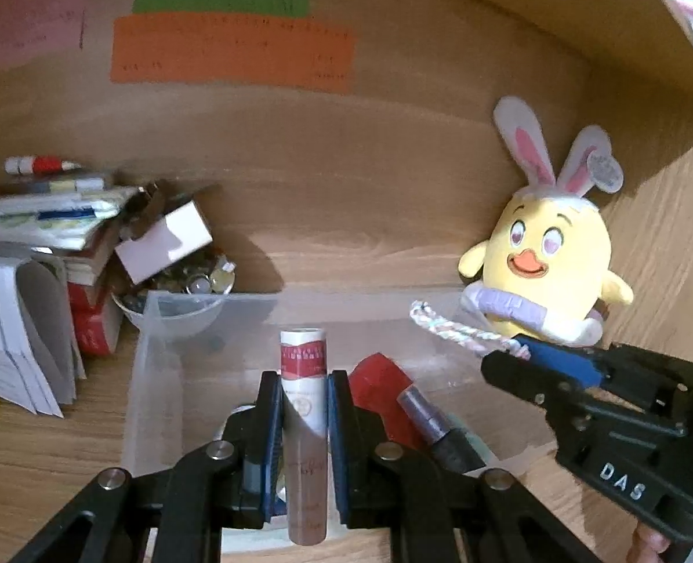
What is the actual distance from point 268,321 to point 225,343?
39mm

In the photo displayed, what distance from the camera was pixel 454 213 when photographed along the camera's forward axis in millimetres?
404

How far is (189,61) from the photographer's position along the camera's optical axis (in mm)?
232

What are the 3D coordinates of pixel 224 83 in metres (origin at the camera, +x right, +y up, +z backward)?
(-0.098, 0.169, -0.254)

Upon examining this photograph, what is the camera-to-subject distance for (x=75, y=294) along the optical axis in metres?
0.200

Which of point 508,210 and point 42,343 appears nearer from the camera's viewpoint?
point 42,343

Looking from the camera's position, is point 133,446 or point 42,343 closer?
point 133,446

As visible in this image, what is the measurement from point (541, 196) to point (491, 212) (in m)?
0.089

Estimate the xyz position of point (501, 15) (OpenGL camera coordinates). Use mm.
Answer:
(175, 282, -275)

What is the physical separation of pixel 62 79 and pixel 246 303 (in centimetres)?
25.8

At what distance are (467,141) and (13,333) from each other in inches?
17.10

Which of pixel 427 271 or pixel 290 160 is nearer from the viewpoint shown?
pixel 290 160

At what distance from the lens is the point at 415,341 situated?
0.322m

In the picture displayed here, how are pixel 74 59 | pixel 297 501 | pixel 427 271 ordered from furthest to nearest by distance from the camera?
1. pixel 427 271
2. pixel 74 59
3. pixel 297 501

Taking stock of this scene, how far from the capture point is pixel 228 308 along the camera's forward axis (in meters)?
0.241

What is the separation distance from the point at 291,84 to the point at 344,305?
194 millimetres

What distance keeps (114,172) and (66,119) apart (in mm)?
71

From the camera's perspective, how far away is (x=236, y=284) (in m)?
0.360

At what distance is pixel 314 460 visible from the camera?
10.7 cm

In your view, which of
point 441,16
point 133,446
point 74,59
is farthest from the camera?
point 441,16

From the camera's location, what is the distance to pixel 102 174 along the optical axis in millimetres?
231

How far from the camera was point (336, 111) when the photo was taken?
0.982ft

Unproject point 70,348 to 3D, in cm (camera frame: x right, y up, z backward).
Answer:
(-20.5, -4.9, -20.4)
